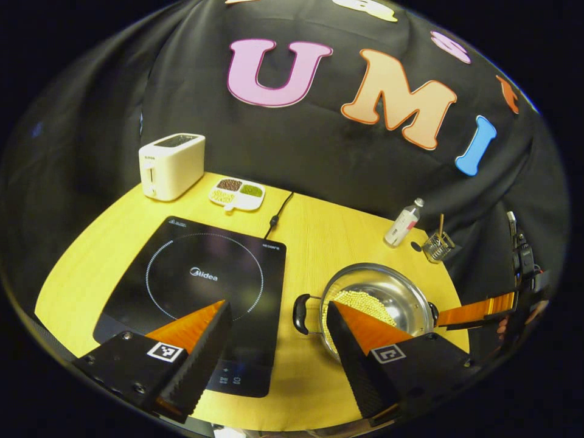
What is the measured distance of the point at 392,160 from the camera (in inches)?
20.66

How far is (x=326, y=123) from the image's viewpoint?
0.48 m

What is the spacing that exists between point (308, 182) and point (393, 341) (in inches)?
23.10

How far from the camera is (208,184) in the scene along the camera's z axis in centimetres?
57.7

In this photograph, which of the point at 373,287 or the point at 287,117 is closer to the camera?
the point at 373,287

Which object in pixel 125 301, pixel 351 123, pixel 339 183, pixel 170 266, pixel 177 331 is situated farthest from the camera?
pixel 339 183

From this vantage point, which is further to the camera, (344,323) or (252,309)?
(252,309)

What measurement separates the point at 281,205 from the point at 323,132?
11.02 inches

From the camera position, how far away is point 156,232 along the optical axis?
31.2 centimetres

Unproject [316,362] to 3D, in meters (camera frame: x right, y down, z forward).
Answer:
(0.045, 0.266, 0.233)

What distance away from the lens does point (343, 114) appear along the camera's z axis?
45.2 centimetres

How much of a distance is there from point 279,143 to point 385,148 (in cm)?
32.4

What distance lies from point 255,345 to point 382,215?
646mm

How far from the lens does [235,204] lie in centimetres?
51.4

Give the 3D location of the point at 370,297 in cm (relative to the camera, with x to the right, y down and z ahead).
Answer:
(16.4, 18.3, 34.9)

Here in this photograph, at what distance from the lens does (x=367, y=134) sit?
484 millimetres

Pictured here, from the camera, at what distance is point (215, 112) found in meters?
0.48

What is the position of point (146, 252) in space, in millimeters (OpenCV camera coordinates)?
(-256, 66, 270)

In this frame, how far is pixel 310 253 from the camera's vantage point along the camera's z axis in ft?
1.49

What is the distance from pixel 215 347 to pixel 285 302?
0.25m

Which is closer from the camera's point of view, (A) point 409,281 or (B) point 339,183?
(A) point 409,281

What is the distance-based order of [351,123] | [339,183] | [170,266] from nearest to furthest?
[170,266], [351,123], [339,183]

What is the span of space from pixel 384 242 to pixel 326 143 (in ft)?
1.28
